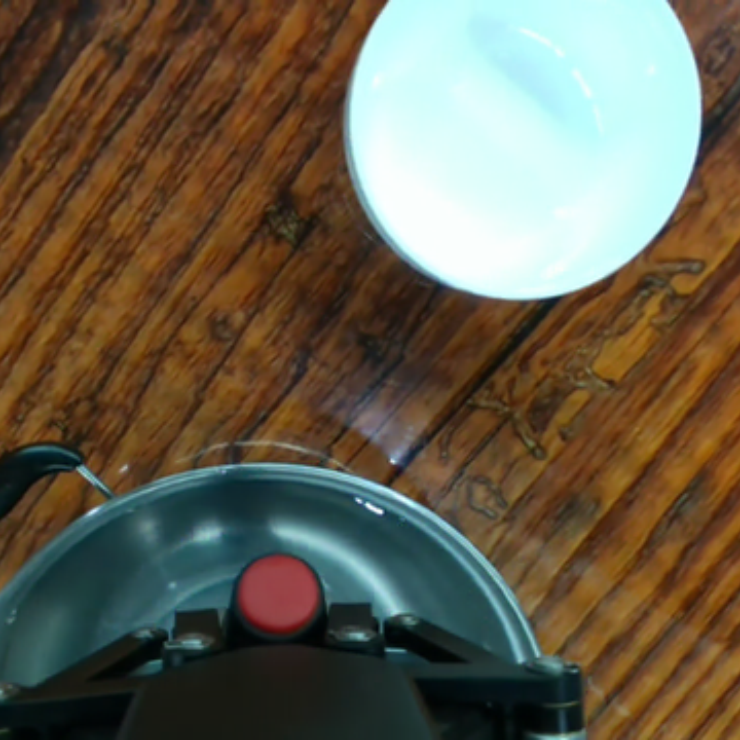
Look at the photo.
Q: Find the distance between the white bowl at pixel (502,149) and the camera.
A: 46.2 cm
